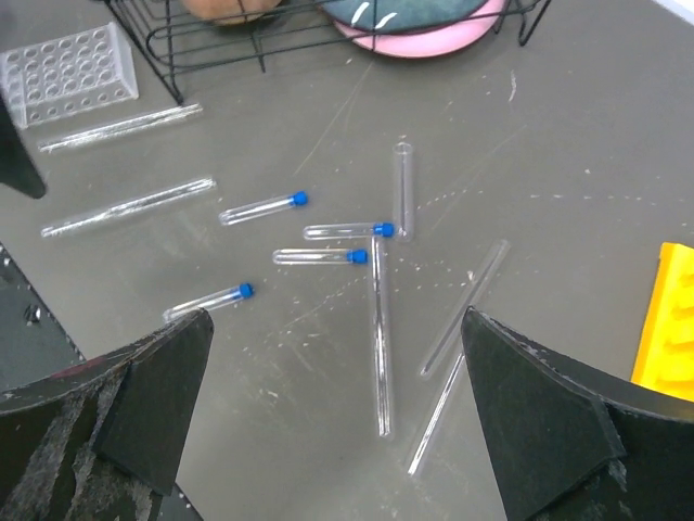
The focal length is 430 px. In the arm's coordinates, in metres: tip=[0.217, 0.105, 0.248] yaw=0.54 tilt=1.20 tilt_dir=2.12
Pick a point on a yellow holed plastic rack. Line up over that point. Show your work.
Yellow holed plastic rack: pixel (664, 369)
Spot straight below the gripper: (346, 373)
Gap right in the picture ~ 0.266 m
Gap up in the picture ~ 0.003 m
Picture right, in the arm's axes = (cos(yaw), sin(yaw)) = (cos(0.54), sin(0.54)) = (0.858, 0.514)
Picture up, in the arm's axes = (-sin(yaw), cos(yaw)) = (-0.514, 0.858)
Move = gap right * picture right + gap up * picture up = 0.266 * (0.858, 0.514) + 0.003 * (-0.514, 0.858) = (0.227, 0.139) m
Goal = tip + move = (0.217, 0.105) + (0.227, 0.139) = (0.444, 0.244) m
Distance to move = sqrt(0.227**2 + 0.139**2) = 0.266 m
Lined up before the move (within 0.02 m)? 0.266 >= 0.02, so no
